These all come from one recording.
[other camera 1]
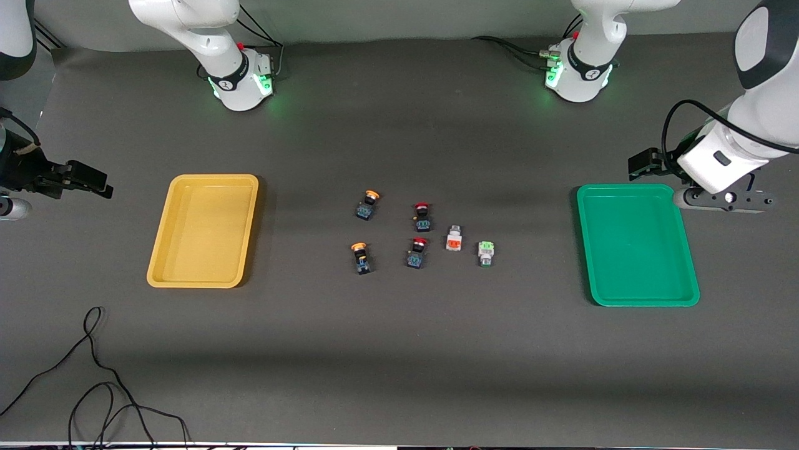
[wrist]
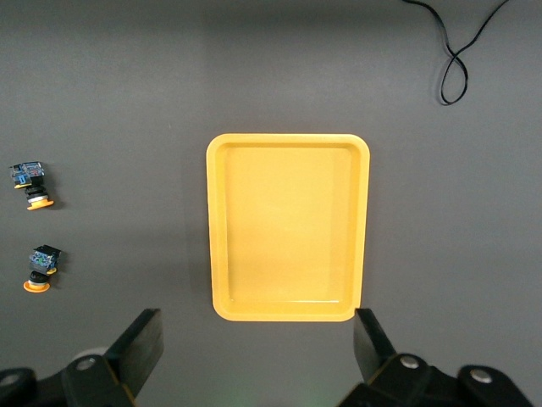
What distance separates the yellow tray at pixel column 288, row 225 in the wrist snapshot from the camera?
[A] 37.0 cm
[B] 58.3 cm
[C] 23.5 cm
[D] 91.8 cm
B

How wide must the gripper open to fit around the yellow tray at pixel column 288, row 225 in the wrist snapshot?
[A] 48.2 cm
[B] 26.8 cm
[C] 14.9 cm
B

